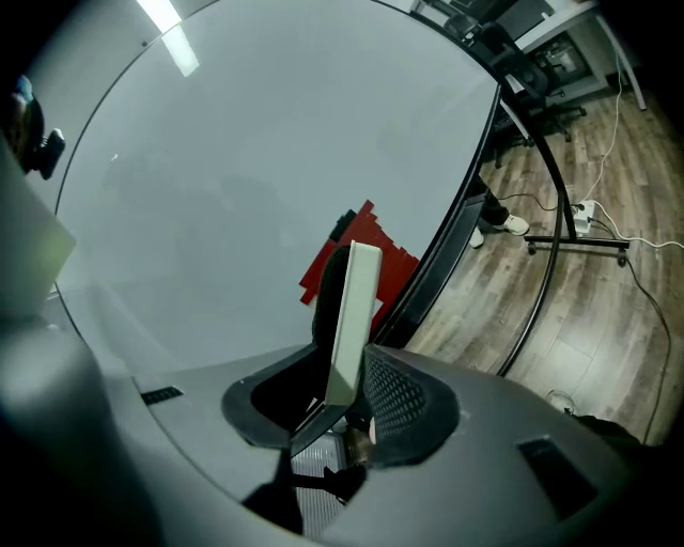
I need to know: is point (x=243, y=306) over 100 millimetres from the camera? Return a boolean.
=> true
Is point (x=342, y=199) less than 110 millimetres away from where the picture was taken? Return a boolean.
=> false
How far away does point (x=263, y=182) sit from the point where this was shot, in mm? No need to be exact. Say it as you would aloud.
=> one hundred thirty-four millimetres
Can you tell how much farther the camera is from point (x=440, y=165) than from point (x=227, y=158), in mm? No need to be exact. Say it as you would aloud.
=> thirty-three millimetres
